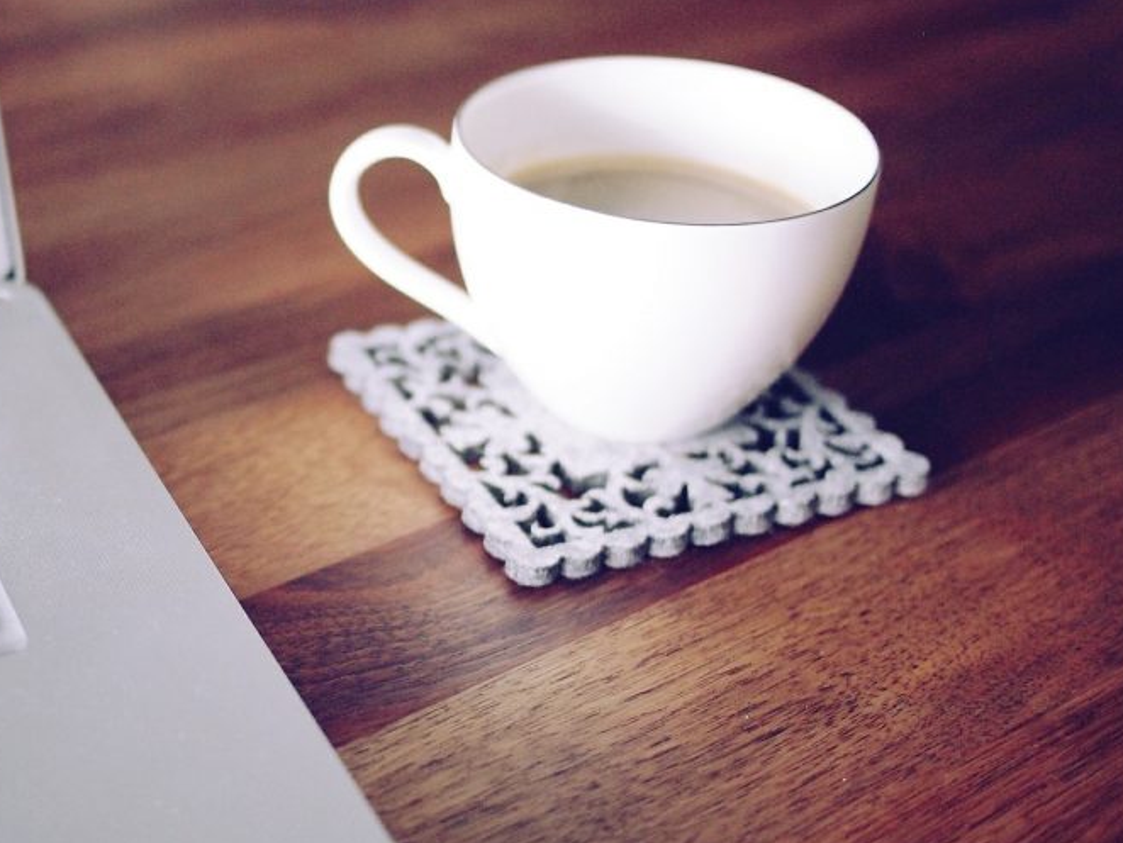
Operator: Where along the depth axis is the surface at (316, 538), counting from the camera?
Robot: 450 mm
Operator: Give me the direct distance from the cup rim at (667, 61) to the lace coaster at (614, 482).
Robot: 96 mm
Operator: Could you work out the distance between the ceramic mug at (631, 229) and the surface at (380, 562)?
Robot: 82 mm
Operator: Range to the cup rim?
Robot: 482 mm
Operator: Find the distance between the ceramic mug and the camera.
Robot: 420 mm
